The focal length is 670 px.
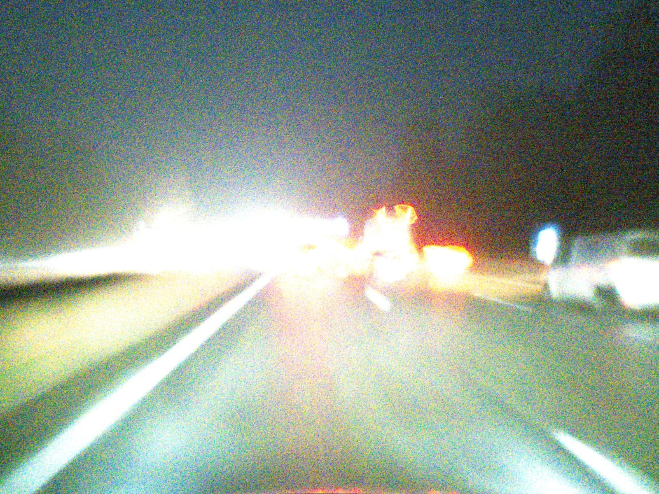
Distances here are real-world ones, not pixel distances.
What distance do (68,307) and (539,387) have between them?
5.60 metres

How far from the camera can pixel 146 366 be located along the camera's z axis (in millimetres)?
8242

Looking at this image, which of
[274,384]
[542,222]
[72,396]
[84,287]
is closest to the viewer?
[72,396]

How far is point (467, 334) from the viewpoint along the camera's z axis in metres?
11.8

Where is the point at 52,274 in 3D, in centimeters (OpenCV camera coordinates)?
(-477, 46, 1141)

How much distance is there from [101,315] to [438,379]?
4768 mm

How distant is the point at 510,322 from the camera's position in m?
13.5

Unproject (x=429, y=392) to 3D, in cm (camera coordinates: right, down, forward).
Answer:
(107, 149, 717)

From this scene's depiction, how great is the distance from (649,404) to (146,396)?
5100 millimetres

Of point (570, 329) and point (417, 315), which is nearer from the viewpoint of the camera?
point (570, 329)

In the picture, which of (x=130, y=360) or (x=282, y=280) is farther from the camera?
(x=282, y=280)

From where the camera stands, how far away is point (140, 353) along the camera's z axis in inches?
374

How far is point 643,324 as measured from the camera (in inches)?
541

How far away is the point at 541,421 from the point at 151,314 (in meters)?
8.02

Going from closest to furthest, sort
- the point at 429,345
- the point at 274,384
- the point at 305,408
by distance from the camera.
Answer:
the point at 305,408, the point at 274,384, the point at 429,345

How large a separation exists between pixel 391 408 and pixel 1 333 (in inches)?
148

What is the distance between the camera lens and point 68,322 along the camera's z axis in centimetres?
803

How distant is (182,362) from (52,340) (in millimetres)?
1813

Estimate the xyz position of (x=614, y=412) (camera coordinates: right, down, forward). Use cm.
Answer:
(274, 152, 644)

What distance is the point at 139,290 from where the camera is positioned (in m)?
11.6

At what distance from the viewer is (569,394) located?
7030 mm

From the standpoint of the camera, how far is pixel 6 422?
5737mm
